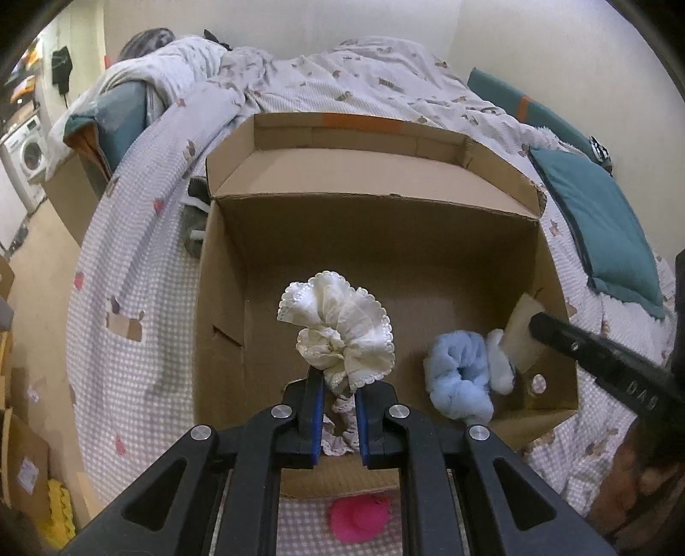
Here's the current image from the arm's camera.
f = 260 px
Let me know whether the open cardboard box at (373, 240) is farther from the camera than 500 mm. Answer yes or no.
No
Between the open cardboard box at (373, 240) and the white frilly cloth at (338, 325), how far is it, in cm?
15.1 cm
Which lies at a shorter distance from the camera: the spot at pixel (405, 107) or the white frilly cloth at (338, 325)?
The white frilly cloth at (338, 325)
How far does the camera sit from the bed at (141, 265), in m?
0.251 m
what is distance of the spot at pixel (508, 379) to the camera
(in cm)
19.8 cm
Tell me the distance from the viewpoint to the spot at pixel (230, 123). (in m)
0.477 m
